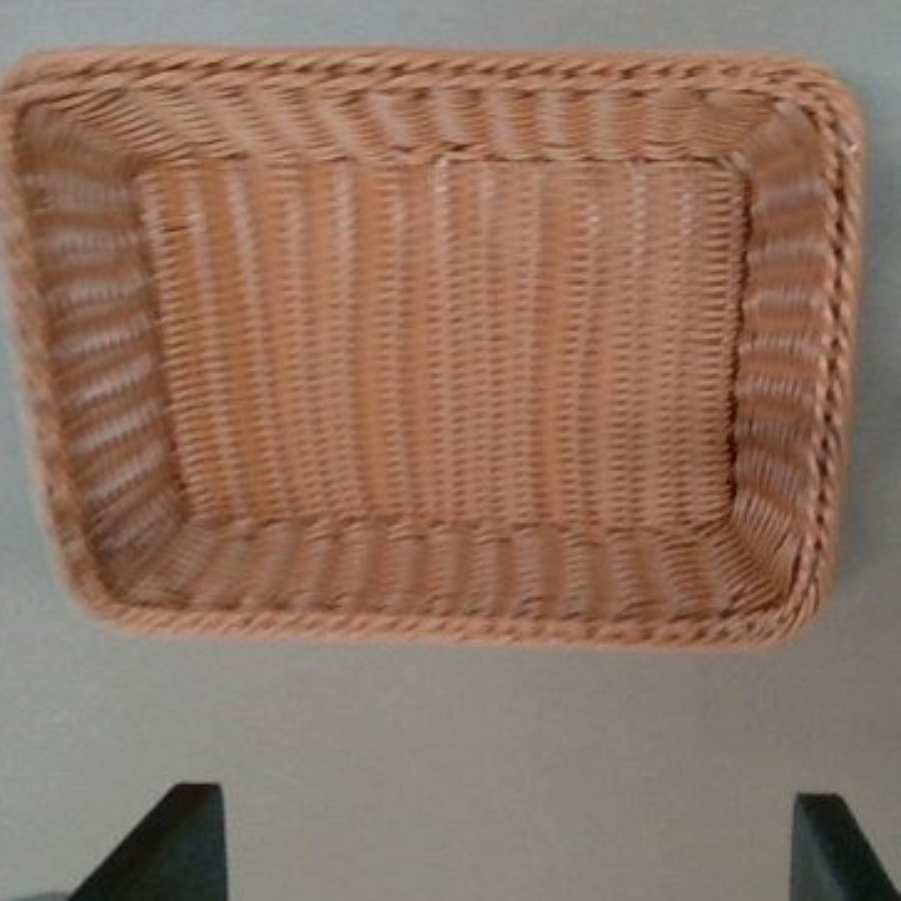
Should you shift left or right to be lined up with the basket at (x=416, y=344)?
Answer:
left
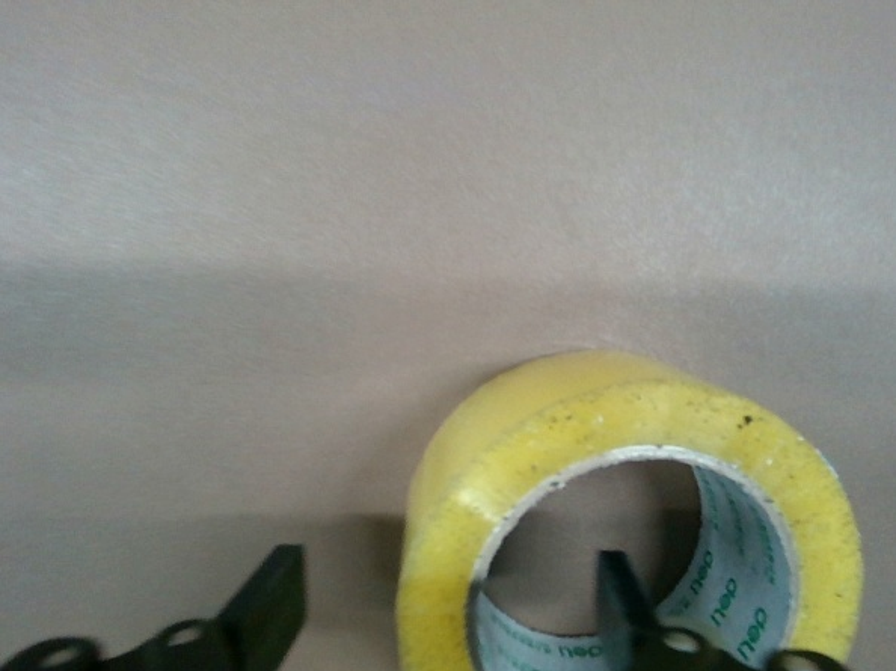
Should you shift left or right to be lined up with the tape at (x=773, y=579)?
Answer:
right
